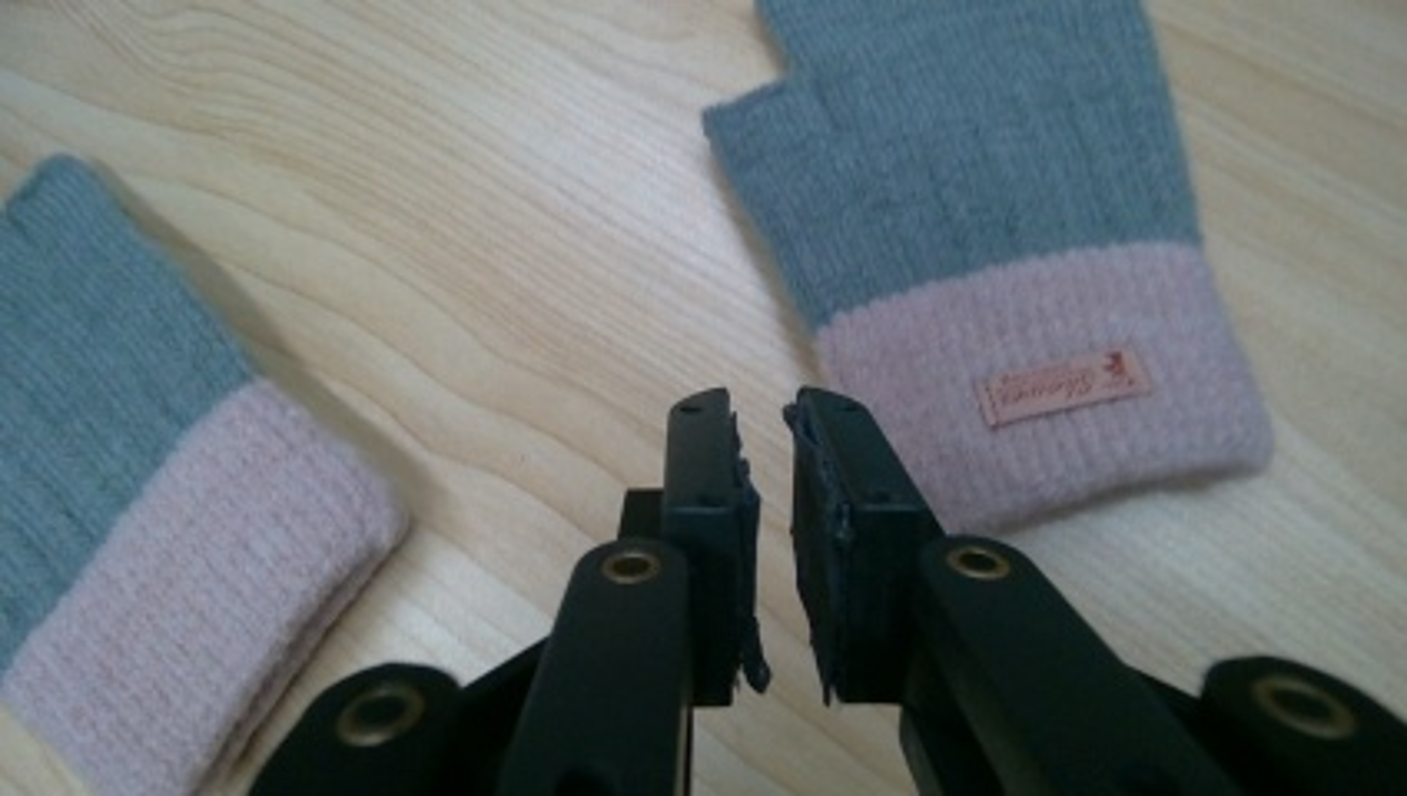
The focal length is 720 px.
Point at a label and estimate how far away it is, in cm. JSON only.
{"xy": [1066, 386], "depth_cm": 15.0}
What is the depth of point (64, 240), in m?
0.186
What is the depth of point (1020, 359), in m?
0.153
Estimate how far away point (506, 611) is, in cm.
15.9
